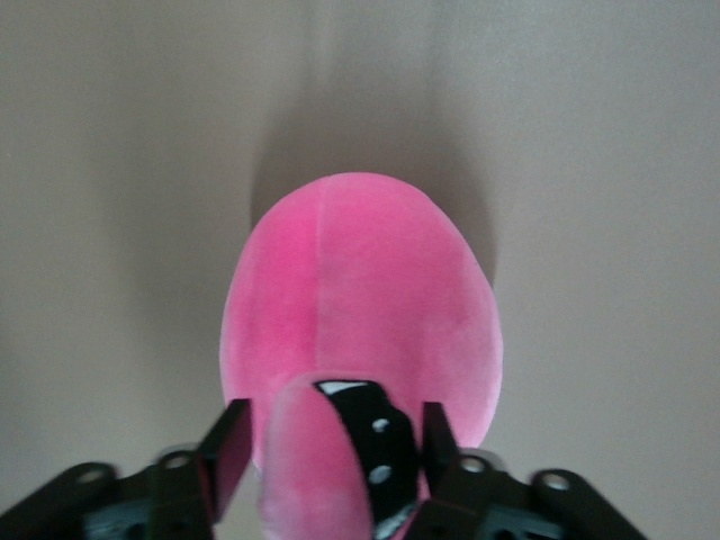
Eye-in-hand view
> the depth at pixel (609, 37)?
~19.8 centimeters.
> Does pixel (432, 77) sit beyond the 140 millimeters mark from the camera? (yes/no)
Yes.
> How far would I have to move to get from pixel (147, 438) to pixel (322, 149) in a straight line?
~31.0 centimeters.
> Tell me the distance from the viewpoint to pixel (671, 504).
~31.6 centimeters.
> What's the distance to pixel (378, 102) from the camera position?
~22.7 centimeters.
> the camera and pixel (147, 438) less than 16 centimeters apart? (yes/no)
No.
